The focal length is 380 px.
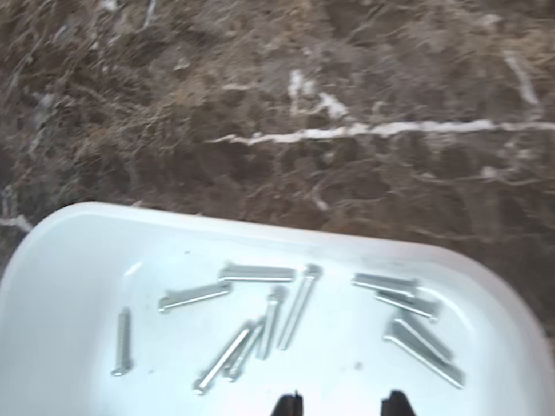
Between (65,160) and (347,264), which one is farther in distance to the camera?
(65,160)

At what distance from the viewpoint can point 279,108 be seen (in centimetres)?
24.2

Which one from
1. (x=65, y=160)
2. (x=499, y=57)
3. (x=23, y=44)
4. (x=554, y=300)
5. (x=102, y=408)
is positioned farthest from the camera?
(x=23, y=44)

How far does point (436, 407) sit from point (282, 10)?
235mm

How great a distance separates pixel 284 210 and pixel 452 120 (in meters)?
0.11

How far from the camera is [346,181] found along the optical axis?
219 millimetres

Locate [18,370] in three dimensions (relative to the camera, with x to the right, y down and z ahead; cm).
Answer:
(-12.5, 7.4, 21.3)

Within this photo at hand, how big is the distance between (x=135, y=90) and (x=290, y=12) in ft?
0.39

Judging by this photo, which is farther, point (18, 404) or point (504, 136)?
point (18, 404)

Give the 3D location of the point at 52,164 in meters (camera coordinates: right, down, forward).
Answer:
(-0.156, -0.029, 0.301)

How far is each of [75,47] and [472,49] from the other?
282 mm

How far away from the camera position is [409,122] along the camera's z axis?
210mm

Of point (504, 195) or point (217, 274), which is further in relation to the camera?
point (217, 274)

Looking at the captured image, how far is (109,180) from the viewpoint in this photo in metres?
0.28

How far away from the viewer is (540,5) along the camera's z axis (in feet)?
0.63

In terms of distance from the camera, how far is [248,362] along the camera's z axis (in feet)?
0.73

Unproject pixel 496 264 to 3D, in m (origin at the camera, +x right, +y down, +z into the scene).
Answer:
(0.112, 0.027, 0.183)

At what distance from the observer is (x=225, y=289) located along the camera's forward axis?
0.760 ft

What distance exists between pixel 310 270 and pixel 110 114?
0.18 m

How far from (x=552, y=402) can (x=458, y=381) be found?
0.07m

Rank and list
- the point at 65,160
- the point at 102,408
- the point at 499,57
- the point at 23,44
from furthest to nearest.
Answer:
the point at 23,44 > the point at 65,160 > the point at 102,408 > the point at 499,57

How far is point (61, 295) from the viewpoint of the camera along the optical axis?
22.8 centimetres

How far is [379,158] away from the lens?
0.21 metres
